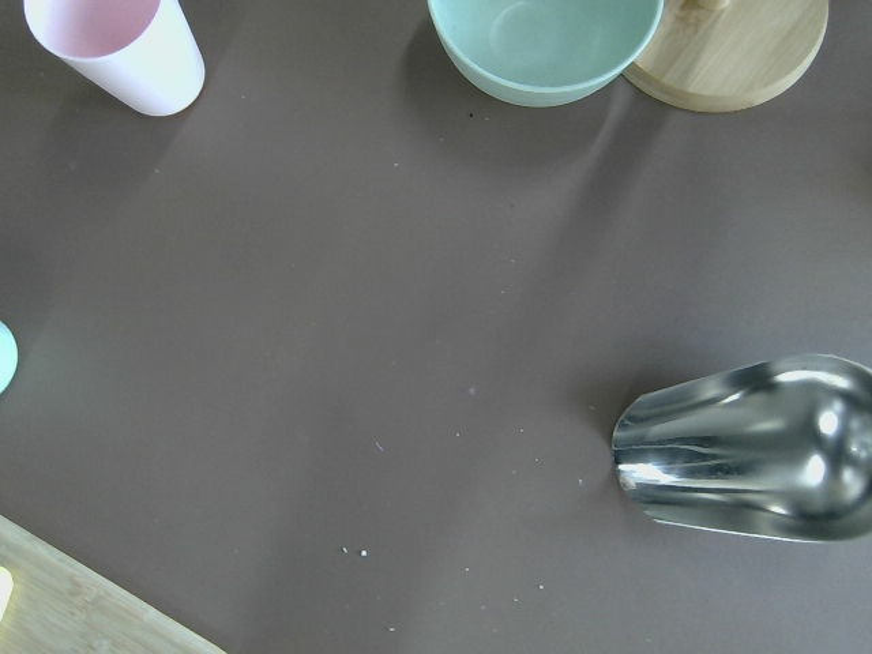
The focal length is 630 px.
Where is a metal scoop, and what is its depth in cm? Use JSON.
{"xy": [758, 450], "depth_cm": 33.7}
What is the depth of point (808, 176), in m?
0.391
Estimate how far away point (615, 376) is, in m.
0.375
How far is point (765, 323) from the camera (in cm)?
38.0
